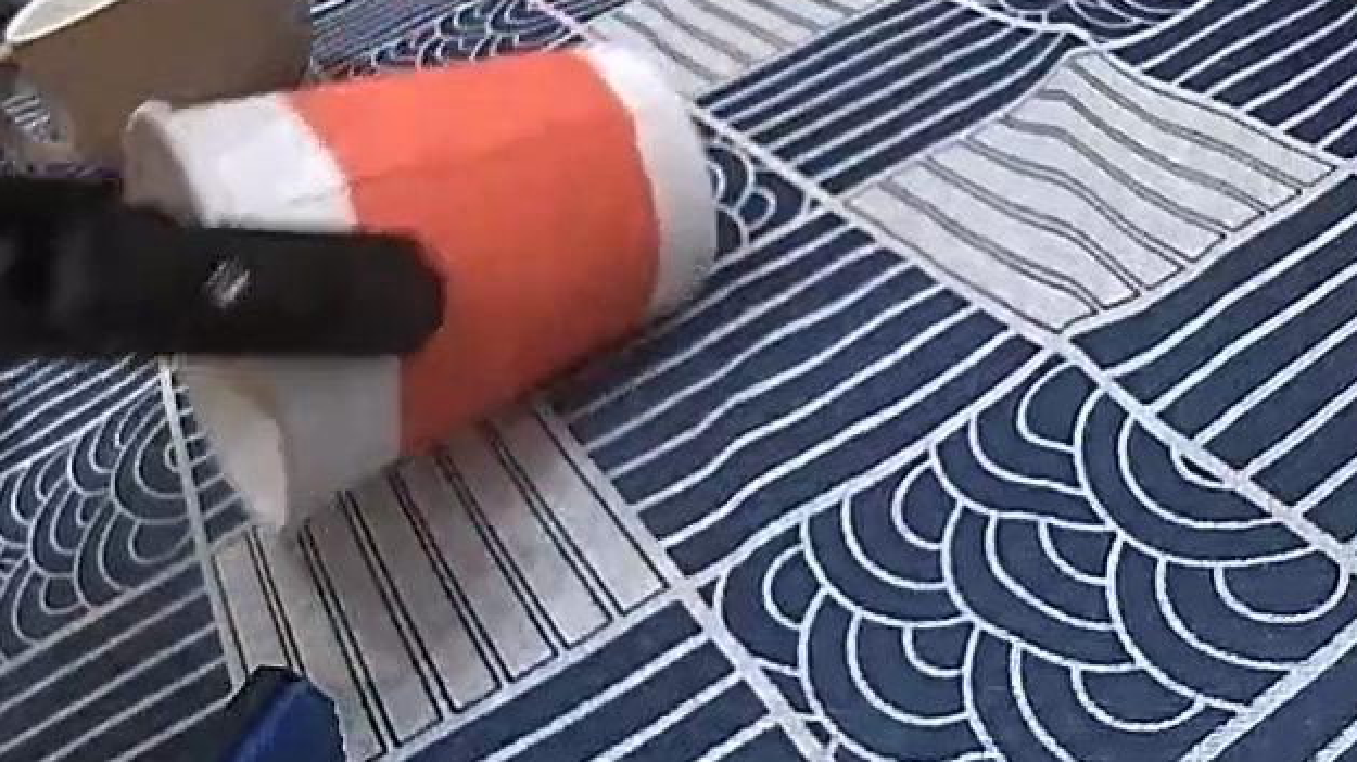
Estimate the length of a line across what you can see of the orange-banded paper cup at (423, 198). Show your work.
Physical span ≈ 6.0 cm
Endpoints: (388, 74), (484, 415)
Span in pixels = √((484 - 388)² + (415 - 74)²) = 354 px
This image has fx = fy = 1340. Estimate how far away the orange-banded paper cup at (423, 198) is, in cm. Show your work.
Distance = focal length × physical span / span in pixels = 1340 × 6.0 / 354 = 22.7 cm
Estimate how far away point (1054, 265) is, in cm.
24.3
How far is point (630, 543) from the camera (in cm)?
21.3
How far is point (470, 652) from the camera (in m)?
0.201
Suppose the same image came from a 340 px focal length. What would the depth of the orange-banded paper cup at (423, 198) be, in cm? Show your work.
Distance = focal length × physical span / span in pixels = 340 × 6.0 / 354 = 5.8 cm
